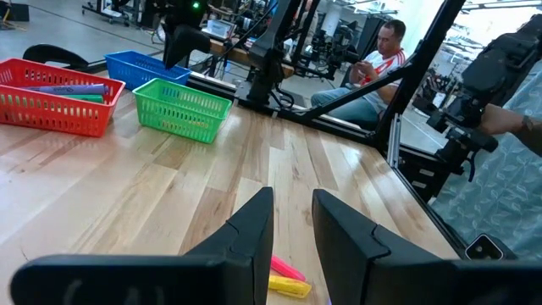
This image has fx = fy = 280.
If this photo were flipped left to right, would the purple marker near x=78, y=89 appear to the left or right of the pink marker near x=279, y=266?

right

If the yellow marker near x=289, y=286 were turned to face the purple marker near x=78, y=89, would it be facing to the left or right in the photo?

left

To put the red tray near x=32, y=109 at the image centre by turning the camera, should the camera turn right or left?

left

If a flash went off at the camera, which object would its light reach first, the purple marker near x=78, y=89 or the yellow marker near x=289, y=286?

the yellow marker

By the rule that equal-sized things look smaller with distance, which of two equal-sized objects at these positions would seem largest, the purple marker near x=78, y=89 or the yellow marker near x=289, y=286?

the yellow marker

